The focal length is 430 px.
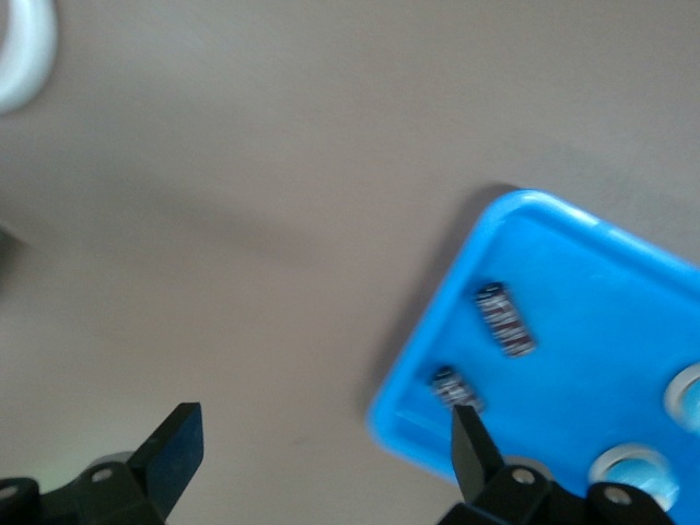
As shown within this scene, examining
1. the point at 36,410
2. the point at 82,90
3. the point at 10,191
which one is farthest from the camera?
the point at 36,410

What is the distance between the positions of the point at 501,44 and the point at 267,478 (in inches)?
18.19

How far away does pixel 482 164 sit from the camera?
34.6 cm

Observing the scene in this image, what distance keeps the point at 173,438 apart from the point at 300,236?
0.857ft

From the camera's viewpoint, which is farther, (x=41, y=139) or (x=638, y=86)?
(x=41, y=139)

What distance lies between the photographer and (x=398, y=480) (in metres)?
0.434

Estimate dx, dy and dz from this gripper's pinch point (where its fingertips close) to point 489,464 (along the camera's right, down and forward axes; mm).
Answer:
(47, -9, -50)

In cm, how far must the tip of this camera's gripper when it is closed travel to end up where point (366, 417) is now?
26.8

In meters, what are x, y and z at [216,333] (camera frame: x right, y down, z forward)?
(-0.132, 0.063, 0.407)

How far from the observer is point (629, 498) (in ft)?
0.305

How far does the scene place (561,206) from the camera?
1.045 ft

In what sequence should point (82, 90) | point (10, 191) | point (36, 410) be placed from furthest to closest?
point (36, 410) > point (10, 191) > point (82, 90)

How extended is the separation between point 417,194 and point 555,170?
0.112 metres

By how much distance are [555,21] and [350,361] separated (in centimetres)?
32.6

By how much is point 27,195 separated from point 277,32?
0.897ft

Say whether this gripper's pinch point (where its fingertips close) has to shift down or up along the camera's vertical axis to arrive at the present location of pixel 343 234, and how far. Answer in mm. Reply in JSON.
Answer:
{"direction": "up", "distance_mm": 91}

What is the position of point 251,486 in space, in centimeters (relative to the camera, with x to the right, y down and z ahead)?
(-11.0, 23.5, 45.2)

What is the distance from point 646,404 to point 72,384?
0.566 meters

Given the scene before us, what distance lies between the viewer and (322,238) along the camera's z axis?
0.374 meters

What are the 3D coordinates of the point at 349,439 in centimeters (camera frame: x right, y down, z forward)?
(-0.4, 17.3, 42.5)

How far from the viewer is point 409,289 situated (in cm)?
37.9

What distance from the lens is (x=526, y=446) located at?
1.342 ft

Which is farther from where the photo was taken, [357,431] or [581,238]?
[357,431]

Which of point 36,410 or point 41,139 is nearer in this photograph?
point 41,139

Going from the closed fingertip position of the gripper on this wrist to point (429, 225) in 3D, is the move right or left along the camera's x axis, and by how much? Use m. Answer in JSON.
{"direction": "right", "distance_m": 0.075}

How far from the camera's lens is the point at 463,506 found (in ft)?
0.283

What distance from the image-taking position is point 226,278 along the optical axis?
15.41 inches
